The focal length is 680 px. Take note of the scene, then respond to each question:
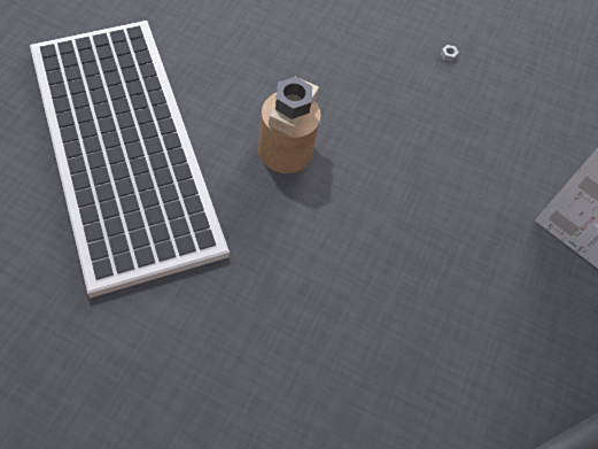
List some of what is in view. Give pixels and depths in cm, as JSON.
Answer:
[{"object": "keyboard", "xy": [124, 159], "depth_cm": 64.8}, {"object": "cylinder", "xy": [286, 146], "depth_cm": 63.7}, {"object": "nut", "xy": [294, 90], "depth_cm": 62.1}]

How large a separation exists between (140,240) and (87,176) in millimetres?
87

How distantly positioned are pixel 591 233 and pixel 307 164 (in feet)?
0.90

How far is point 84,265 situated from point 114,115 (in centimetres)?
16.7

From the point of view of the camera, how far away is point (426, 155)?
2.322 ft

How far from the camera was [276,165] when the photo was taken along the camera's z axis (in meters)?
0.67

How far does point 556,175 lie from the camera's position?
713 millimetres

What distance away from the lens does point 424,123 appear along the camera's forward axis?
72.7 centimetres

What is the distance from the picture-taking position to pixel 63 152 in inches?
25.48

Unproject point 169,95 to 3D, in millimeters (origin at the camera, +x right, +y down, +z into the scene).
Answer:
(-135, -134, 692)

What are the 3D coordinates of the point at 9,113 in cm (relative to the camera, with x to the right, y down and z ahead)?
(-29.9, -11.5, 67.8)

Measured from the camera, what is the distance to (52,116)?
0.67m

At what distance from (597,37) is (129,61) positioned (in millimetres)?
549

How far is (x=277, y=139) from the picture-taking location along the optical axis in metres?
0.63

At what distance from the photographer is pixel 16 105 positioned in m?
0.68
